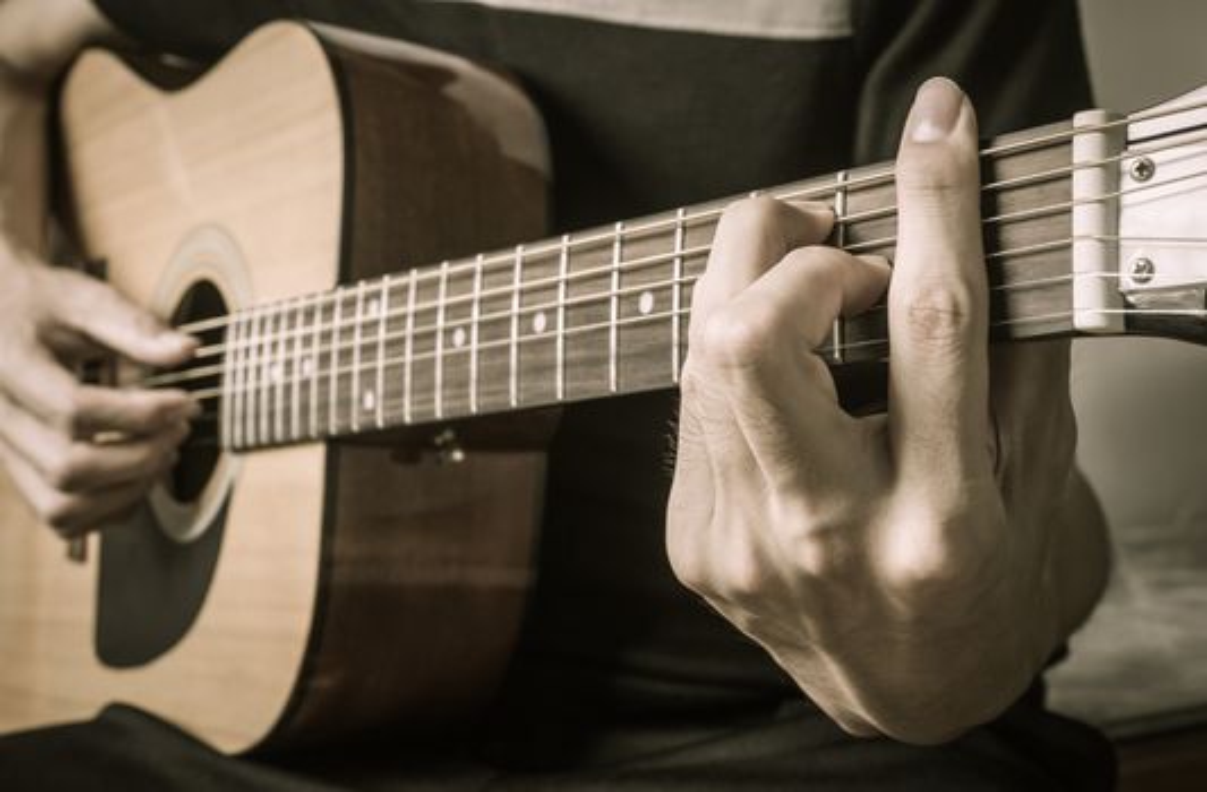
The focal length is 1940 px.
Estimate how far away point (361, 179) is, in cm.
94.0
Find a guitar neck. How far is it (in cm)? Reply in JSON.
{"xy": [601, 308], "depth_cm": 76.4}
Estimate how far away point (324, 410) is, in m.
0.919
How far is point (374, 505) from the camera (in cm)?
92.2
